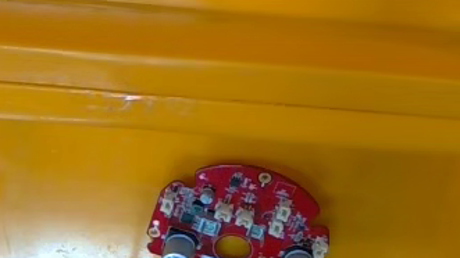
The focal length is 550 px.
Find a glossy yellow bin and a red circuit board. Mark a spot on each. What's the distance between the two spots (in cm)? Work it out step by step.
Glossy yellow bin: pixel (20, 207), depth ≈ 28.7 cm
Red circuit board: pixel (273, 217), depth ≈ 27.3 cm
Offset in the image plane ≈ 13.3 cm
Depth offset = 28.7 - 27.3 = 1.4 cm
Straight-line distance = √(offset in the image plane² + depth offset²) = √(13.3² + 1.4²) = 13.4 cm
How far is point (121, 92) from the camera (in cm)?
20.3
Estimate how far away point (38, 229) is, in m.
0.29
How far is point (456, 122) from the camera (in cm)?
20.6
